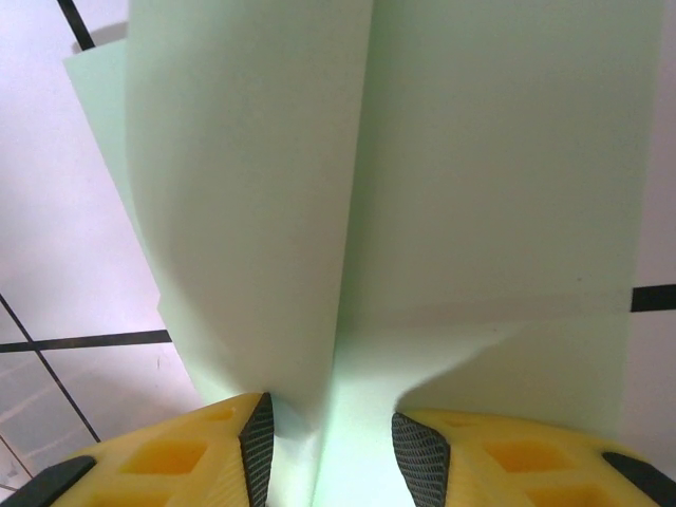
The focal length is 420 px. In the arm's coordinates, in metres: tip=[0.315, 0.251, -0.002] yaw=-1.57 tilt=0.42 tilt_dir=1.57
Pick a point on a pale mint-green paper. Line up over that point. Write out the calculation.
Pale mint-green paper: at (503, 129)
Going straight down, the gripper lands at: (346, 412)
Error right in the picture ≈ 0.024 m
Error up in the picture ≈ 0.063 m
Picture right, in the arm's axes = (cos(yaw), sin(yaw)) = (cos(-1.57), sin(-1.57)) = (0.001, -1.000)
Picture up, in the arm's axes = (-sin(yaw), cos(yaw)) = (1.000, 0.001)
Move = error right × picture right + error up × picture up = 0.024 × (0.001, -1.000) + 0.063 × (1.000, 0.001) = (0.063, -0.024) m
Goal = tip + move = (0.315, 0.251) + (0.063, -0.024) = (0.378, 0.227) m
Distance to move = √(0.063² + (-0.024)²) = 0.067 m
Lined up already (within 0.02 m)? 0.067 ≥ 0.02, so no
